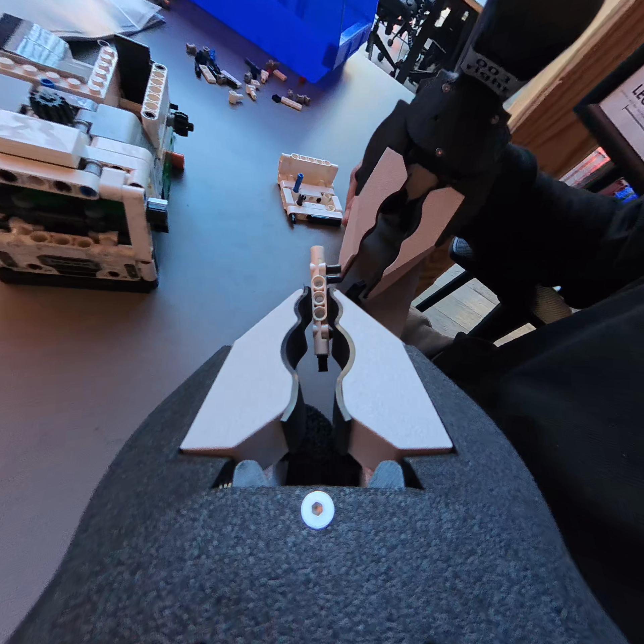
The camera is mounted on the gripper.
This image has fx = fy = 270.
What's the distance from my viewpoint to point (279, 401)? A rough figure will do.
8cm
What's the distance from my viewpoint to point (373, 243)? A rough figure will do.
27cm
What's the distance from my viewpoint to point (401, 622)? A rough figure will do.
4cm
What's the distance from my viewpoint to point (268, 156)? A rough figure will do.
26cm
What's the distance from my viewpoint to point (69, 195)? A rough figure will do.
11cm
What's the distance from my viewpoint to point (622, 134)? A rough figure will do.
42cm
